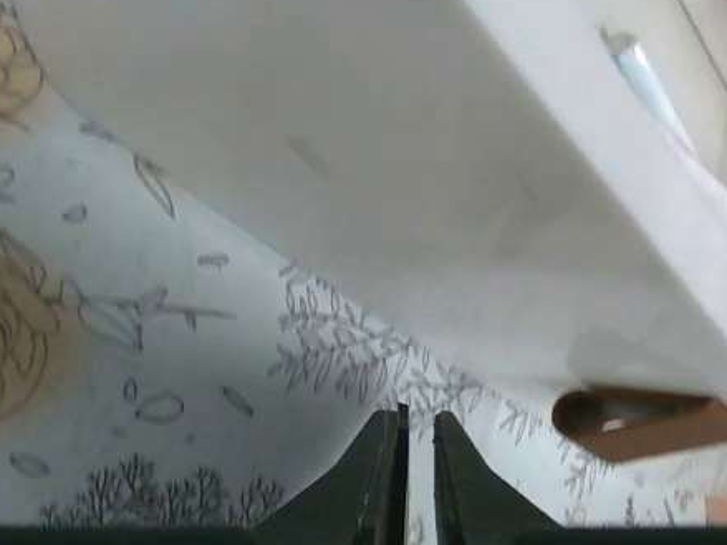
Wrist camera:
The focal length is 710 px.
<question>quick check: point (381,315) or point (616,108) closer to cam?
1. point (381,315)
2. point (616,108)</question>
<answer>2</answer>
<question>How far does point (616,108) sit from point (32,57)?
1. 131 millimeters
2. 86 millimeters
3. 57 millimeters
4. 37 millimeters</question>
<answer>2</answer>
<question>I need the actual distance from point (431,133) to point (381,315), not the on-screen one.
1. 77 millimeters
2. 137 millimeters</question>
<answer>1</answer>
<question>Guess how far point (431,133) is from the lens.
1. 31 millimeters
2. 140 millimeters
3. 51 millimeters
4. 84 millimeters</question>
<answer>4</answer>
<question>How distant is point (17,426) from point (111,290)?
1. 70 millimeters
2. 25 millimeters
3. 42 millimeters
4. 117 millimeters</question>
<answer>2</answer>
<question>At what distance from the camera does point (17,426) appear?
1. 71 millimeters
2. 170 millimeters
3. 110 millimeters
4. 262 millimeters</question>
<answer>3</answer>
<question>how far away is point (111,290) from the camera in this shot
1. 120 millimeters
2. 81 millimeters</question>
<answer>1</answer>
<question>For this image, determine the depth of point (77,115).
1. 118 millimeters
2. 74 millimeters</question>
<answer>1</answer>
